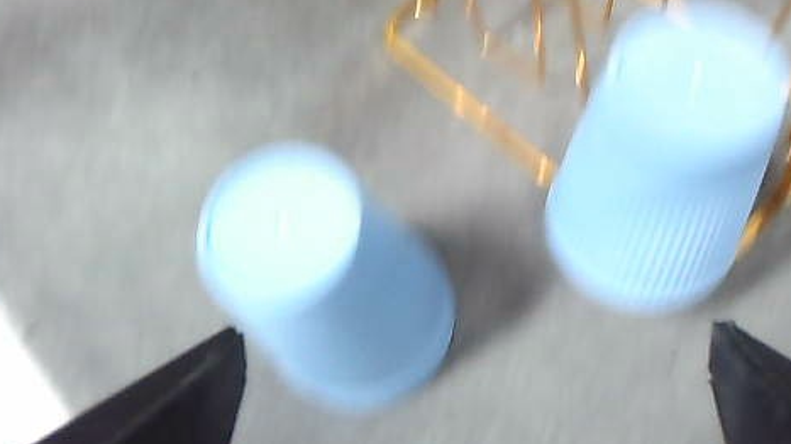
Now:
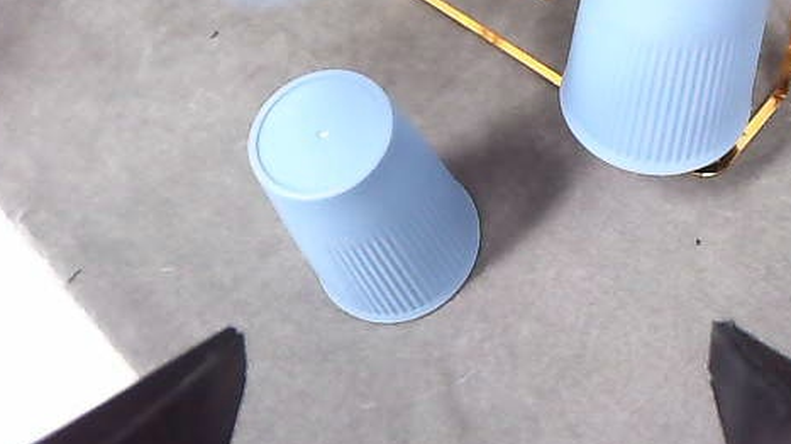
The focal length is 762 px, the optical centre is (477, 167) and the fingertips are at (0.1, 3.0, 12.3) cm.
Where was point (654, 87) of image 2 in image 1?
[644, 233]
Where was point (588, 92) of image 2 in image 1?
[575, 223]
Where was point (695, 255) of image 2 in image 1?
[671, 369]
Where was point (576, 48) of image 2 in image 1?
[566, 172]
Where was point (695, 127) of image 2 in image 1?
[683, 266]
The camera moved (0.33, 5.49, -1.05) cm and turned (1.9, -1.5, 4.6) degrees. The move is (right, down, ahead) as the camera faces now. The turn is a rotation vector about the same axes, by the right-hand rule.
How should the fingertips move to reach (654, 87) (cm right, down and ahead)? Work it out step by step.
In image 1: (644, 233)
Lens distortion: small
Without the rotation = (644, 233) rotated by (-1.9, 1.5, -4.6) degrees = (671, 244)
Parallax in y = 244 - 87 = 157 px
Pixels from centre = 244 - 167 = 77 px
Depth = (focal length * move down - pixels from centre * move ahead) / parallax = (762 * 5.49 - 77 * (-1.05)) / 157 = (4183.38 - (-80.85)) / 157 = 4264.23 / 157 = 27.2 cm
Right of the camera = (x - centre x) * depth / focal length = (654 - 477) * 27.2 / 762 = 6.3 cm
Down from the camera = (y - centre y) * depth / focal length = (87 - 167) * 27.2 / 762 = -2.9 cm
Offset = (right, down, depth) - fingertips = (6.3, -2.9, 27.2) - (0.1, 3.0, 12.3) = (6.2, -5.9, 14.9) cm
Would closing now pinch that exact spot? no
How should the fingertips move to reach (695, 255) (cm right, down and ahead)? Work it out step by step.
In image 1: (671, 369)
Lens distortion: small
Without the rotation = (671, 369) rotated by (-1.9, 1.5, -4.6) degrees = (711, 381)
Parallax in y = 381 - 255 = 126 px
Pixels from centre = 381 - 167 = 214 px
Depth = (focal length * move down - pixels from centre * move ahead) / parallax = (762 * 5.49 - 214 * (-1.05)) / 126 = (4183.38 - (-224.7)) / 126 = 4408.08 / 126 = 35.0 cm
Right of the camera = (x - centre x) * depth / focal length = (695 - 477) * 35.0 / 762 = 10.0 cm
Down from the camera = (y - centre y) * depth / focal length = (255 - 167) * 35.0 / 762 = 4.0 cm
Offset = (right, down, depth) - fingertips = (10.0, 4.0, 35.0) - (0.1, 3.0, 12.3) = (9.9, 1.0, 22.7) cm
Would closing now pinch that exact spot? no
